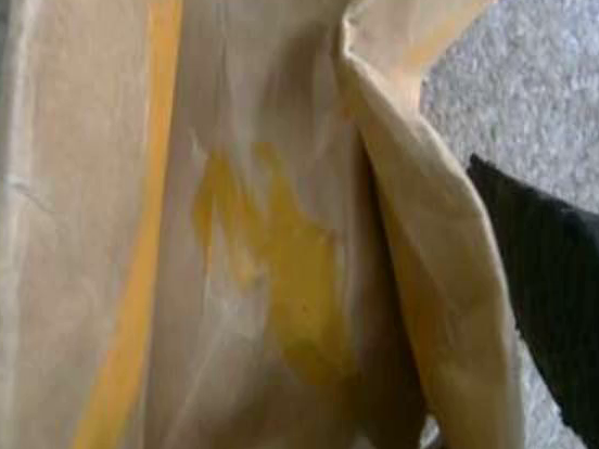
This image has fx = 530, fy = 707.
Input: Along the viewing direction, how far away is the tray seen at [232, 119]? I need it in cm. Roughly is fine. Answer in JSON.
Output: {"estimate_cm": 14}
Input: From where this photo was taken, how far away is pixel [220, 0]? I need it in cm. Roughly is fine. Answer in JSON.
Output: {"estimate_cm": 14}
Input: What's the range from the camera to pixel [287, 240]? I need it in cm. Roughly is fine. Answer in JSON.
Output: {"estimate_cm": 14}
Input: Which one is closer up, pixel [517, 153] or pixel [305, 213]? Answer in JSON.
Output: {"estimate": "pixel [305, 213]"}
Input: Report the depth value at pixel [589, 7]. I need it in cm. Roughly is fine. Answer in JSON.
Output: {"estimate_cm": 20}
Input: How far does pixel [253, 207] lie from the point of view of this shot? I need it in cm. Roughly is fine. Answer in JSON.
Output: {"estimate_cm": 14}
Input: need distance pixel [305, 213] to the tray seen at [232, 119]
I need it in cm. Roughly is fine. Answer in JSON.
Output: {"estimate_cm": 3}
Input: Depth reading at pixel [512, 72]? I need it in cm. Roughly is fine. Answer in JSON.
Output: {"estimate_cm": 19}
